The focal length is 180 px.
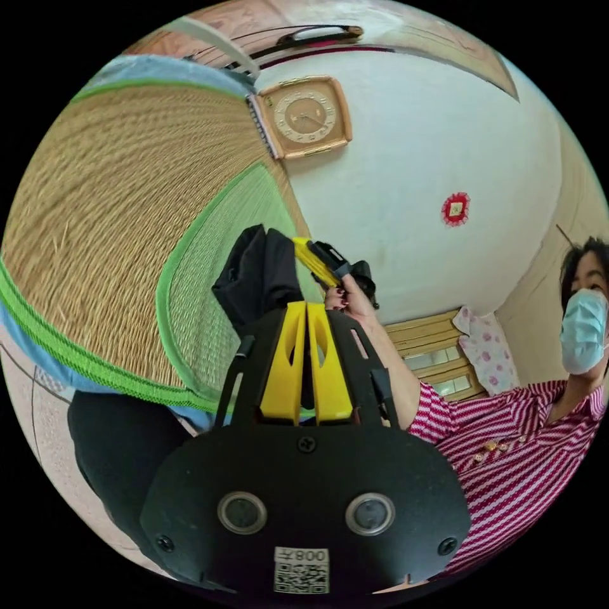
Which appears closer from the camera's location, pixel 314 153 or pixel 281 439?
pixel 281 439

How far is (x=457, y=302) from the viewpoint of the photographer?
5.220 feet

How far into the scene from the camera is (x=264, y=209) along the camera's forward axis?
0.426 metres

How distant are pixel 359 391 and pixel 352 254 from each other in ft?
3.928

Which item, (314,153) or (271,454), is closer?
(271,454)

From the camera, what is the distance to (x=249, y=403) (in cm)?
6.4

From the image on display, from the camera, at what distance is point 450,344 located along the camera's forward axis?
1.540 m

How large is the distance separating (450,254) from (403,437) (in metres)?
1.591

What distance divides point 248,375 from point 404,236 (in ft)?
4.147

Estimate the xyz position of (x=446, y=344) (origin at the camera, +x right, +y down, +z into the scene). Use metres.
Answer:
(1.500, 0.351, 1.563)

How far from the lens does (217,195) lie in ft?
0.776

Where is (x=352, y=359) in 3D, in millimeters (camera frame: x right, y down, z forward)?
(22, 23, 82)

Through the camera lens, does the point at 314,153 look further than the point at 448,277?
No

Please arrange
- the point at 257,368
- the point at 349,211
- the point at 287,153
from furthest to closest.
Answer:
the point at 349,211 → the point at 287,153 → the point at 257,368

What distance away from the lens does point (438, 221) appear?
889mm

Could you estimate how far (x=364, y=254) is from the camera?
3.774ft

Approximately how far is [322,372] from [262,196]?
496mm

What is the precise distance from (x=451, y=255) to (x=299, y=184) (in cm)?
123.3

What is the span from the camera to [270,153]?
0.531 metres

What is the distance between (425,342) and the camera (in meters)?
1.672

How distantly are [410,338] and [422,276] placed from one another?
0.763m

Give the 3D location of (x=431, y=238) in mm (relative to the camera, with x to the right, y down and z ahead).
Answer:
(858, -502, 1009)

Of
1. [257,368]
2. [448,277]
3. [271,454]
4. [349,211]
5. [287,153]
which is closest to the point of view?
[271,454]
